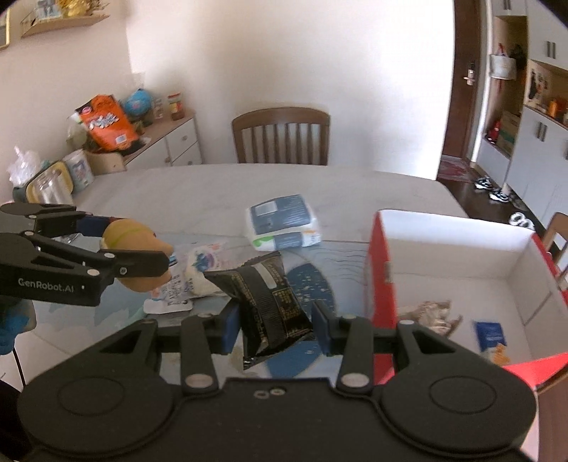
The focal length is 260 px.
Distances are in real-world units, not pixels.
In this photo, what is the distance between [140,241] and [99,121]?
0.838m

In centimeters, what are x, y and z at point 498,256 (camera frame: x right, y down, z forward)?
(34.9, 2.1, 30.9)

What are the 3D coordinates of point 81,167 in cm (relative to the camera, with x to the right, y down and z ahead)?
(-66.2, -25.5, 68.7)

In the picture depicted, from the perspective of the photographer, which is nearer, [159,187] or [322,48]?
[159,187]

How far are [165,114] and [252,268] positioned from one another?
1402mm

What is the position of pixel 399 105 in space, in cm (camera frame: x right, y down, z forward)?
(58.1, -65.2, 103.9)

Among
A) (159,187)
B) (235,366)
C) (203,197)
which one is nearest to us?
(235,366)

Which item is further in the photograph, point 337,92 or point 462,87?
point 462,87

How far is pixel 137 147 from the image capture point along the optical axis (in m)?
0.843

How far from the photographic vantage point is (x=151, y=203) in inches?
23.08

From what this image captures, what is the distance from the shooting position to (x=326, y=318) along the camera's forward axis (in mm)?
110

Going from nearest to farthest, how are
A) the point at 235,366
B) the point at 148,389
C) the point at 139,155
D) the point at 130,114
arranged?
1. the point at 148,389
2. the point at 235,366
3. the point at 139,155
4. the point at 130,114

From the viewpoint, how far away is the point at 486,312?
29.4 centimetres

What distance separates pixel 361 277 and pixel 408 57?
3.675 feet

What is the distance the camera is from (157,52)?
100.3cm

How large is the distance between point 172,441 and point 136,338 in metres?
0.050

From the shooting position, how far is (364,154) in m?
1.244

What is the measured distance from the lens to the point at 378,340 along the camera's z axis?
8.6 centimetres

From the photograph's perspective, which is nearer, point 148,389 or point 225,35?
point 148,389

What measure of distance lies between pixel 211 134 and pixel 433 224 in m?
1.262

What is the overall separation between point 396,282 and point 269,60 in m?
1.127

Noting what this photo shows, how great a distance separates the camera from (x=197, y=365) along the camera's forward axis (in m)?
0.063

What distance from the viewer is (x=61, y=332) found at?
12.05 inches
